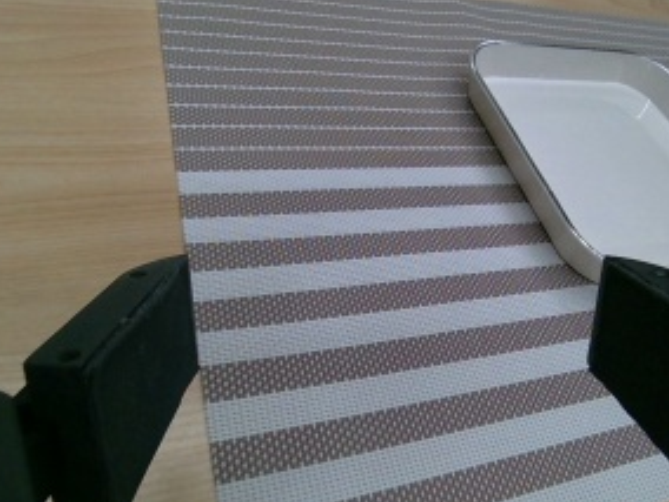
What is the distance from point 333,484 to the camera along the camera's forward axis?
0.15 m

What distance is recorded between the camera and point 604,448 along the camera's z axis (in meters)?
0.17

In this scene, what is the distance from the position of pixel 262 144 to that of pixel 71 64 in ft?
0.28

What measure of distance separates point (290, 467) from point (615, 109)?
27.9 centimetres

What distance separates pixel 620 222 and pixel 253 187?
17.5 cm

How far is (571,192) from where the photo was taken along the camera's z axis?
24.6 cm

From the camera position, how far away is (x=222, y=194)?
19.5cm

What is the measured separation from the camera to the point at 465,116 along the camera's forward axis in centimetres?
26.1

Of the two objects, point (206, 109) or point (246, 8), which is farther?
point (246, 8)

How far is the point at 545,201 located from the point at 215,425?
0.16m

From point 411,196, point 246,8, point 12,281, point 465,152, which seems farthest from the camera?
point 246,8

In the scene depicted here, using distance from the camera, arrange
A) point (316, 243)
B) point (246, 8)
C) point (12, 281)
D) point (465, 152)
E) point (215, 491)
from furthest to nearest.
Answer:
point (246, 8)
point (465, 152)
point (316, 243)
point (12, 281)
point (215, 491)

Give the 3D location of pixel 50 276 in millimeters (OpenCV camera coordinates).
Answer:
(-88, 8, 161)

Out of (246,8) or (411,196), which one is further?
(246,8)

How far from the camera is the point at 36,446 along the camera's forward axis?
6.5cm

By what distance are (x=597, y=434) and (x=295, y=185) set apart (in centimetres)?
14.4

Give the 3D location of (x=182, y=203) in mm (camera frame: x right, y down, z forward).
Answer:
(-55, -17, 188)

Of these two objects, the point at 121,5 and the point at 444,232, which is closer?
the point at 444,232

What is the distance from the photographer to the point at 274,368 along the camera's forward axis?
16.1 cm

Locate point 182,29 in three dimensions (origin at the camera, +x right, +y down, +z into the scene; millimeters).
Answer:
(-72, -106, 246)

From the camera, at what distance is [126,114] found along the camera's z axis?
0.21 metres

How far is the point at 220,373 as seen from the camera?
0.512 feet

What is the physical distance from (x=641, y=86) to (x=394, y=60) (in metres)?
0.17
